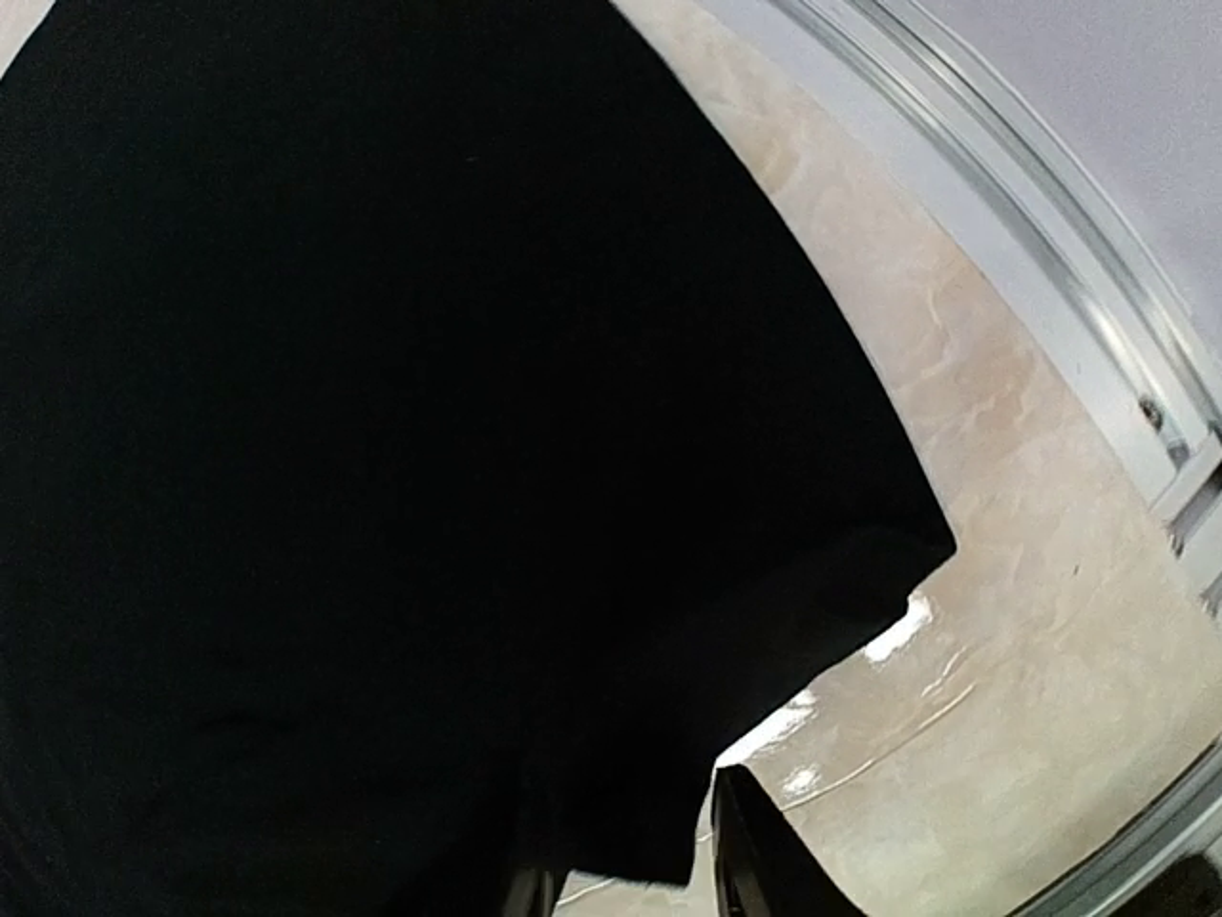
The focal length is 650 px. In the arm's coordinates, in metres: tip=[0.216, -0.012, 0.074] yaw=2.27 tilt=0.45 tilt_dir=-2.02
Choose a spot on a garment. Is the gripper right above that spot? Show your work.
Garment: pixel (461, 463)
Going straight down, the gripper lands at: (665, 678)
Gap right in the picture ≈ -0.048 m
Gap up in the picture ≈ 0.051 m
Picture right, in the arm's axes = (cos(yaw), sin(yaw)) = (cos(2.27), sin(2.27)) = (-0.644, 0.765)
Picture up, in the arm's axes = (-sin(yaw), cos(yaw)) = (-0.765, -0.644)
Move = gap right × picture right + gap up × picture up = -0.048 × (-0.644, 0.765) + 0.051 × (-0.765, -0.644) = (-0.008, -0.070) m
Target = tip + move = (0.216, -0.012) + (-0.008, -0.070) = (0.208, -0.082) m
Distance to move = √((-0.008)² + (-0.070)²) = 0.070 m
Lined up (within 0.02 m)? 0.070 ≥ 0.02, so no
